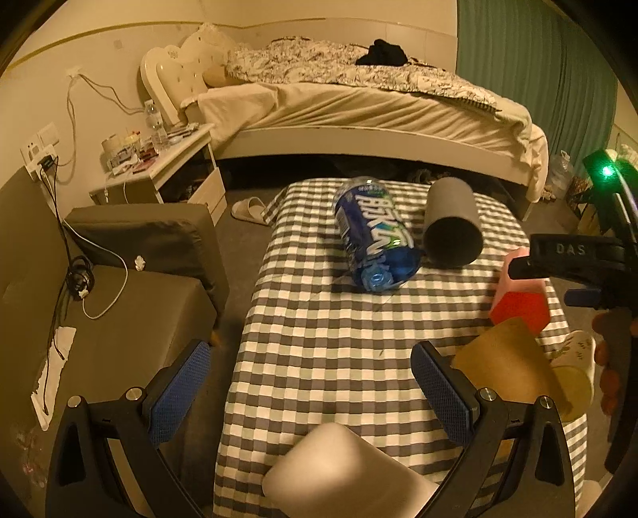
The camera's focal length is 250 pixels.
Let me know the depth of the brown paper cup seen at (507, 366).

10.9 cm

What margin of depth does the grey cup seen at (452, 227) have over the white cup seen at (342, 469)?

12.7 cm

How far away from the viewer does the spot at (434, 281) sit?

23.5 cm

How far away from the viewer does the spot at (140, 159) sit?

65.1 cm

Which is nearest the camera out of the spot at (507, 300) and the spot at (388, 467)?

the spot at (388, 467)

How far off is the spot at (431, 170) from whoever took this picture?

116.1 cm

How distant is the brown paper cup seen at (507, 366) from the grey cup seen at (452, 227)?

15.3 cm

